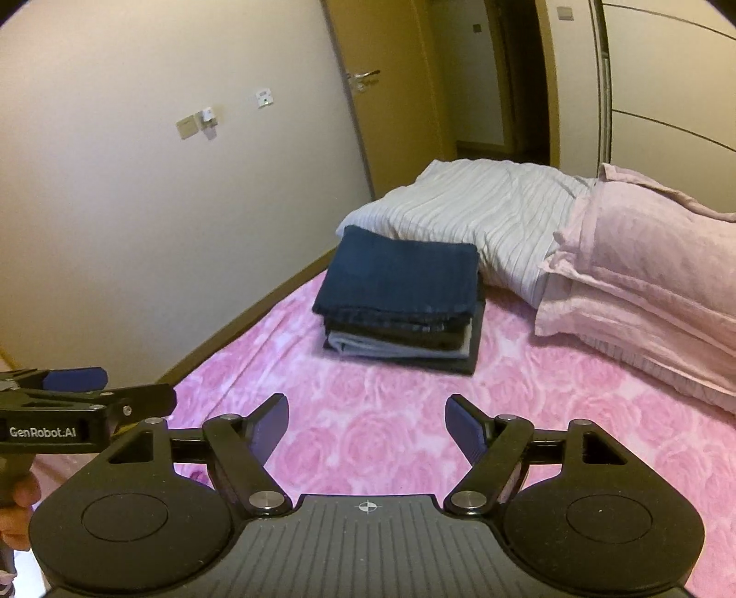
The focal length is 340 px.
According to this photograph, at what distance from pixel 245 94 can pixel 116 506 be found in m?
1.59

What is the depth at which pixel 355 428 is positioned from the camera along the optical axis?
1.749 feet

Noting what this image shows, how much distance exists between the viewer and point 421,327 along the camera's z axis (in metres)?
0.58

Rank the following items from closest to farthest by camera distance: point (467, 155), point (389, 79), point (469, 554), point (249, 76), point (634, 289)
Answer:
point (469, 554), point (634, 289), point (249, 76), point (389, 79), point (467, 155)

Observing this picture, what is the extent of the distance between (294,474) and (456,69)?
327.5cm

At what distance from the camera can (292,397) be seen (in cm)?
59.6

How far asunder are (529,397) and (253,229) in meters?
1.40

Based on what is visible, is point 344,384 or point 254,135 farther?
point 254,135

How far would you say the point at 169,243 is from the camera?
1.25 m

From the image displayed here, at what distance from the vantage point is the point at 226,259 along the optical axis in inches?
58.32

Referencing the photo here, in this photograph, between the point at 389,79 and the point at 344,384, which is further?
the point at 389,79

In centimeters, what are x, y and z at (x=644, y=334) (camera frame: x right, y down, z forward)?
(50.4, 3.0, 48.0)

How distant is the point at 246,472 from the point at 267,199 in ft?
5.29

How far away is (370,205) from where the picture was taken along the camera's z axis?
89.8 centimetres

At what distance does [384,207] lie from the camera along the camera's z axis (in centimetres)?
85.2

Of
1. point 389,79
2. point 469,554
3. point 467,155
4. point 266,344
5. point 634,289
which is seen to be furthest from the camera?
point 467,155

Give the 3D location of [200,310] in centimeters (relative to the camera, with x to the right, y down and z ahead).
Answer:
(-78.9, -3.8, 148.5)

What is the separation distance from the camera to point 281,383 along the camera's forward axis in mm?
620

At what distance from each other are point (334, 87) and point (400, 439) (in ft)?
5.43

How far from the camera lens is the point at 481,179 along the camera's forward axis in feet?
3.04

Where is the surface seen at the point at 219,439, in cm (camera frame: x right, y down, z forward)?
(-3.8, 3.1, 7.8)

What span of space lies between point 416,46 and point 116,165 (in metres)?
1.71

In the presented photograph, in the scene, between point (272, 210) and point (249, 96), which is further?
point (272, 210)
